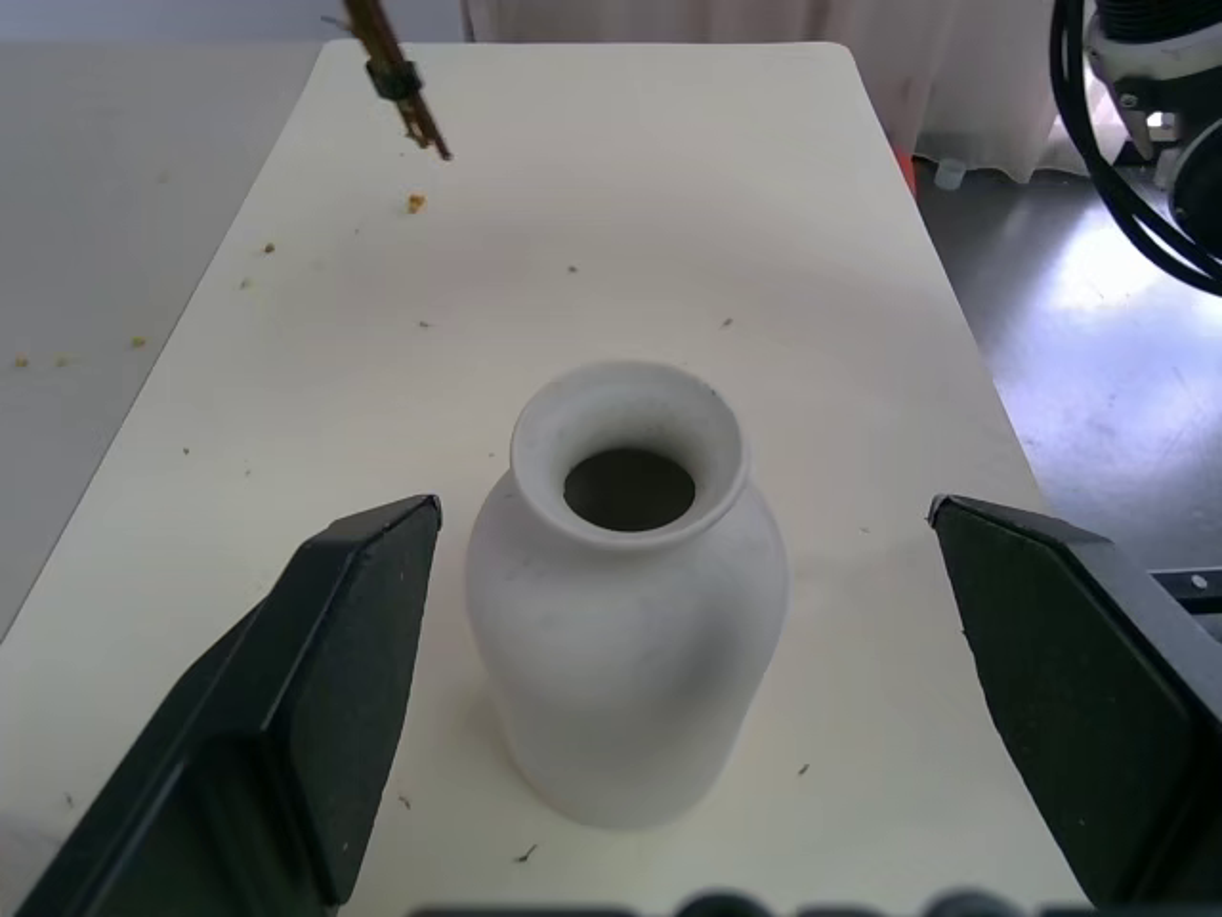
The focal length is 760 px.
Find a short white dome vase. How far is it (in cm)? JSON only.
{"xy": [629, 612], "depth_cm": 14.2}
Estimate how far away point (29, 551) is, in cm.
29.3
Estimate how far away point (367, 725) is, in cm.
7.4
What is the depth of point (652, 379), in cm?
15.3
